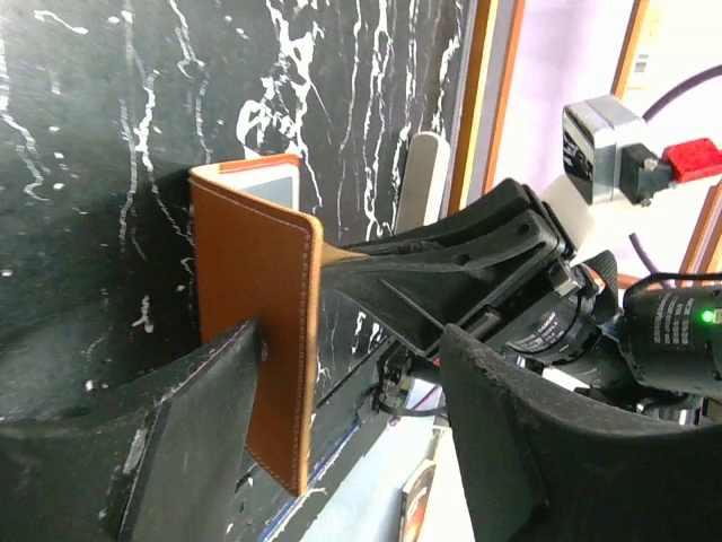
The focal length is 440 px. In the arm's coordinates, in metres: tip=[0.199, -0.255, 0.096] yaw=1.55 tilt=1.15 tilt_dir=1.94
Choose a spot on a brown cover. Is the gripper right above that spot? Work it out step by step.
Brown cover: at (256, 247)
Where the gripper would land: (232, 295)
Gap right in the picture ~ -0.003 m
Gap up in the picture ~ 0.026 m
Picture right, in the arm's axes = (cos(yaw), sin(yaw)) = (cos(1.55), sin(1.55)) = (0.021, 1.000)
Picture up, in the arm's axes = (-sin(yaw), cos(yaw)) = (-1.000, 0.021)
Move = gap right * picture right + gap up * picture up = -0.003 * (0.021, 1.000) + 0.026 * (-1.000, 0.021) = (-0.026, -0.002) m
Target = tip + move = (0.199, -0.255) + (-0.026, -0.002) = (0.173, -0.257) m
Length of the move = sqrt((-0.026)**2 + (-0.002)**2) = 0.026 m
Lined up (within 0.02 m)? 0.026 >= 0.02, so no
